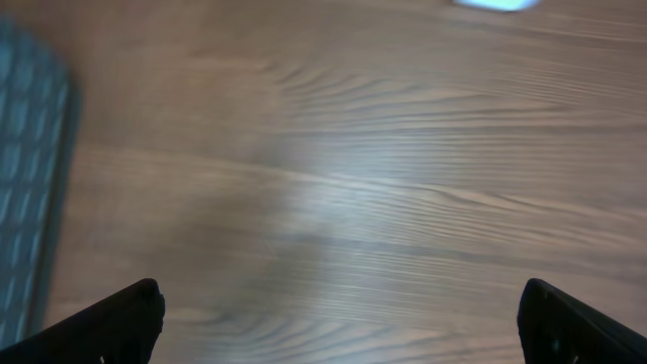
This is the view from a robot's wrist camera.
Tell me the sideways distance I'd have to cover to line up with the grey slatted bin at (x=38, y=104).
a) 24.8 centimeters right
b) 24.8 centimeters left
=> b
Is the grey slatted bin at (x=38, y=104) still farther away than 9.5 centimeters along the line the tool tip is pointing?
a) Yes
b) No
=> a
